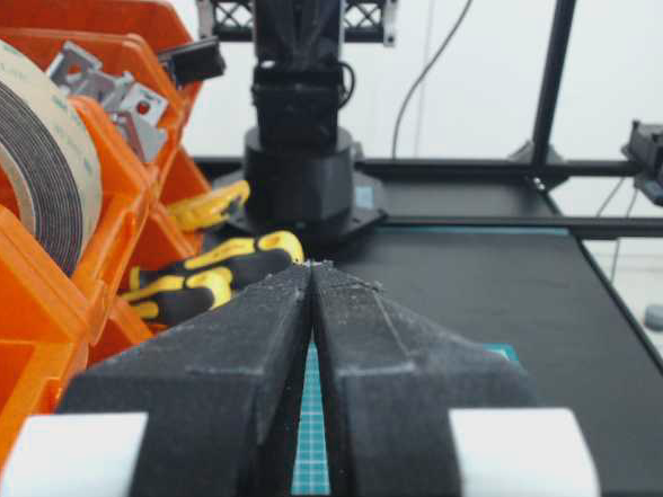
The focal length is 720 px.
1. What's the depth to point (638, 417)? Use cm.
roughly 55.1 cm
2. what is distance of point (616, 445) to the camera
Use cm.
roughly 52.5 cm
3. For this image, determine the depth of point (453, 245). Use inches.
roughly 31.1 in
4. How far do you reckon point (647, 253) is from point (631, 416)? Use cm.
roughly 236.6 cm
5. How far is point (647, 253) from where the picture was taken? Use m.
roughly 2.711 m
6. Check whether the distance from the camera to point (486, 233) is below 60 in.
yes
